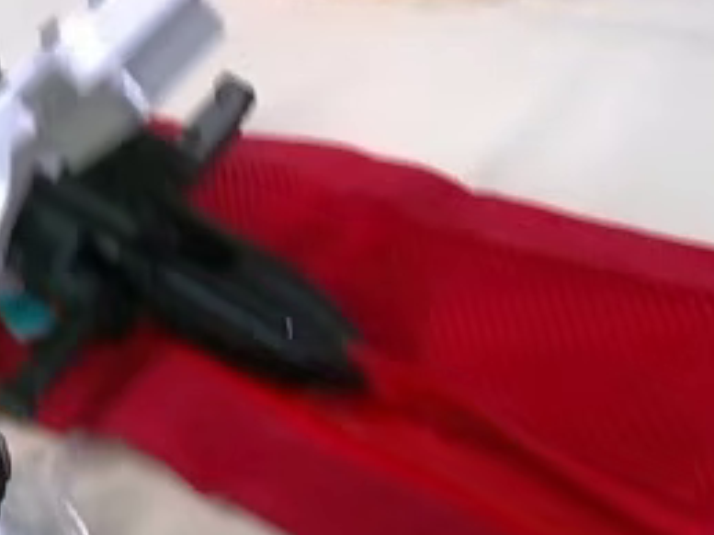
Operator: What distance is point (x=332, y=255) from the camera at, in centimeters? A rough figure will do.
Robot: 38
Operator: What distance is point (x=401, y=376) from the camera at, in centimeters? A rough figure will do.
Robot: 32
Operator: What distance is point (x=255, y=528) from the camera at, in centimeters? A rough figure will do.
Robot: 29
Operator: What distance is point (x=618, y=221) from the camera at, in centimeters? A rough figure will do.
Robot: 43
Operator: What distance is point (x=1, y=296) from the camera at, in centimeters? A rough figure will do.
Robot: 32
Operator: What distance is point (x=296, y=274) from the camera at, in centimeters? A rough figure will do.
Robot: 34
